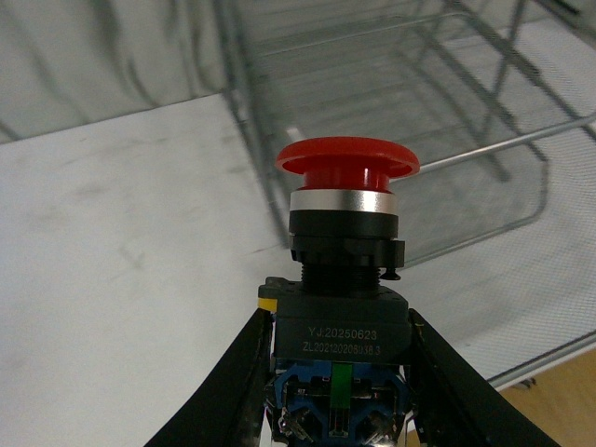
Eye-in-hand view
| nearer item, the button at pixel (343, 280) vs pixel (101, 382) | The button at pixel (343, 280) |
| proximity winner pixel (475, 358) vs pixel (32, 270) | Pixel (475, 358) |
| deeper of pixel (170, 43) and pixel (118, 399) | Pixel (170, 43) |
